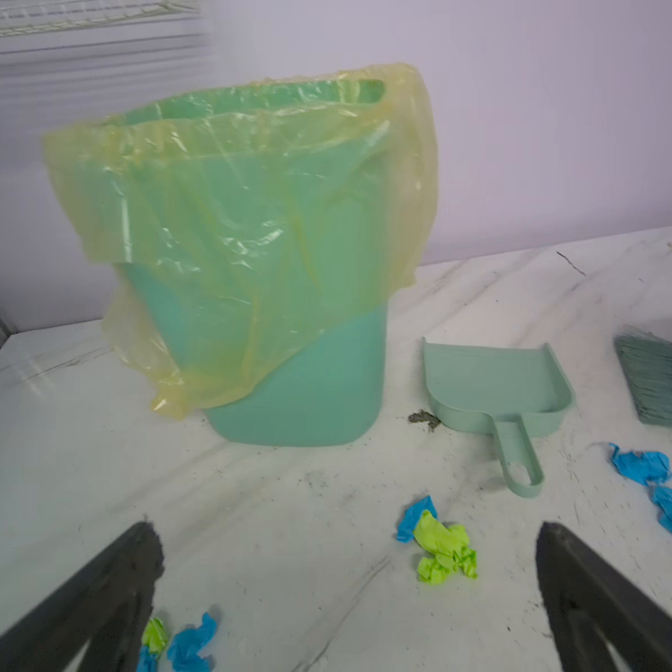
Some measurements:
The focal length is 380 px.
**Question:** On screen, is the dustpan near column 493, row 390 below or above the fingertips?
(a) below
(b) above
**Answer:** (b) above

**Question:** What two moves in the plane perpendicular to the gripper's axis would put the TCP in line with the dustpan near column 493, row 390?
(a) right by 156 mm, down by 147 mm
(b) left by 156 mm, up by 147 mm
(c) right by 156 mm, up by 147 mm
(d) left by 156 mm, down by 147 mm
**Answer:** (a) right by 156 mm, down by 147 mm

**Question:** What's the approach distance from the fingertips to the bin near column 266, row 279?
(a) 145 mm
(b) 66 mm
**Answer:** (a) 145 mm

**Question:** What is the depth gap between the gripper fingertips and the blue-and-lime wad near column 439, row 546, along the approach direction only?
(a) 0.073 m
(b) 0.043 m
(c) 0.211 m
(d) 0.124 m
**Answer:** (d) 0.124 m

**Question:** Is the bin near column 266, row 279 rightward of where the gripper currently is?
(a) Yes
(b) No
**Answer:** (b) No

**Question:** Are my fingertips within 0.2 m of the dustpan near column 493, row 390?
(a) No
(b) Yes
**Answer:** (a) No

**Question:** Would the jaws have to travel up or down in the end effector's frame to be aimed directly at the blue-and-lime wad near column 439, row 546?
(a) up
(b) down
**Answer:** (b) down

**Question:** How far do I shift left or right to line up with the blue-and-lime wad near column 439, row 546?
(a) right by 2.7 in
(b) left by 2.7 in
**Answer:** (a) right by 2.7 in

